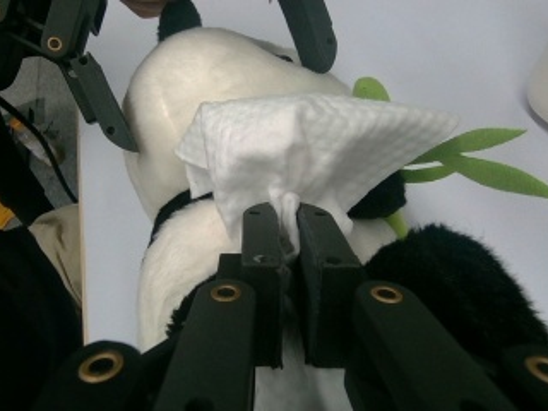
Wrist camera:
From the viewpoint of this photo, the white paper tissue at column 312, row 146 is 11.5 cm away.
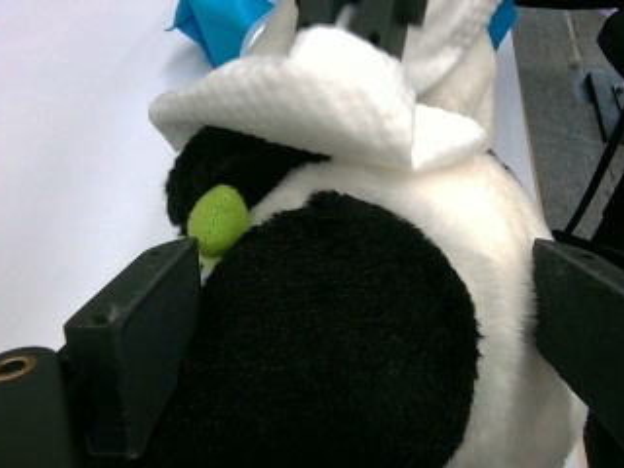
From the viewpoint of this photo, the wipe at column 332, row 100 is 8.7 cm away.
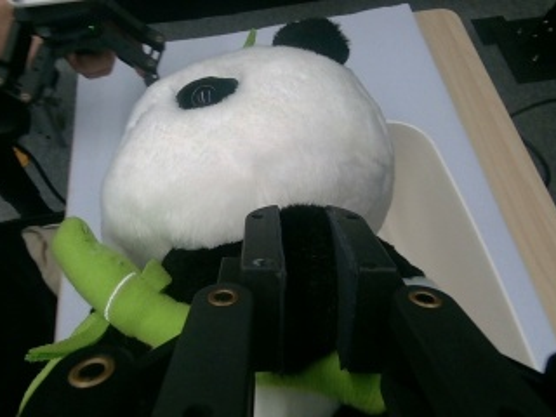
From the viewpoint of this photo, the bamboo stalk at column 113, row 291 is 8.7 cm away.
